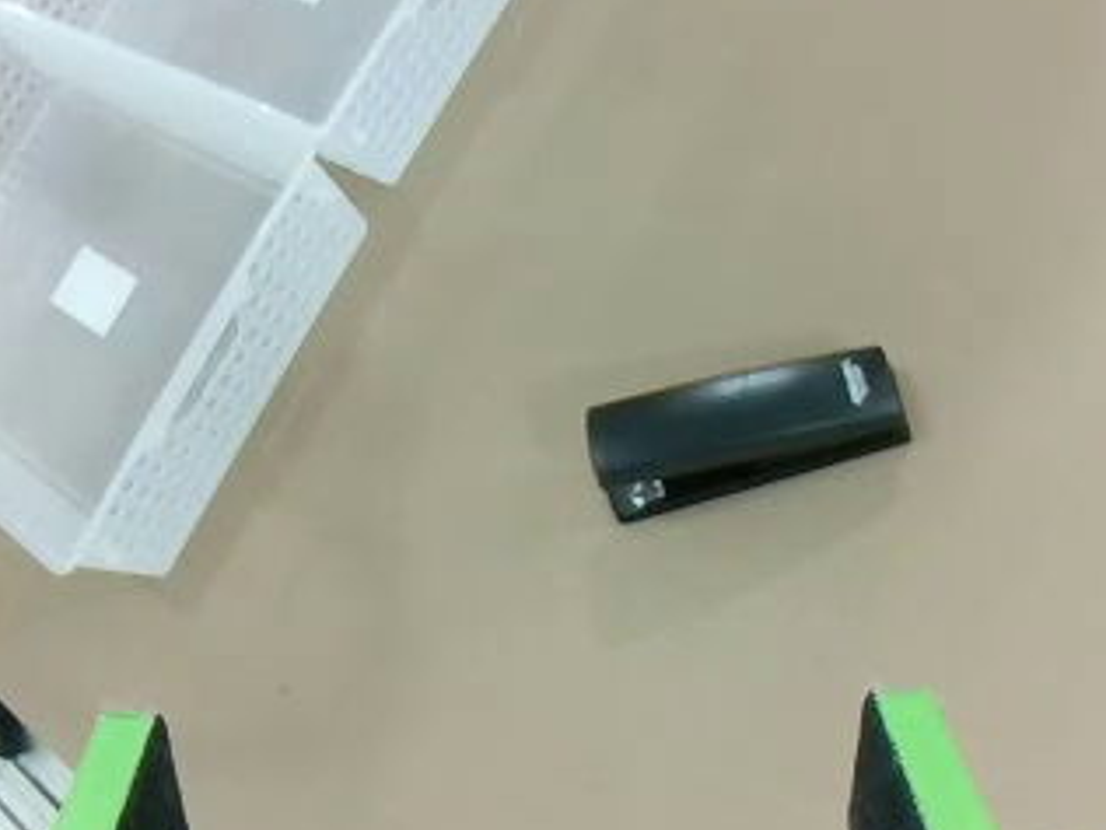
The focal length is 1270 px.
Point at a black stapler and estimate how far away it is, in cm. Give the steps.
Position in the image: (673, 450)
Endpoints: (598, 468), (894, 384)
Size in the image = sqrt((894 - 598)**2 + (468 - 384)**2) = 308 px
Real size ~ 11.2 cm
Distance = focal length * real size / size in the image = 1270 * 11.2 / 308 = 46.2 cm
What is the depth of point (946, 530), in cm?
44.9
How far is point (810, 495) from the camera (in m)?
0.474
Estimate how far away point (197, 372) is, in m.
0.522
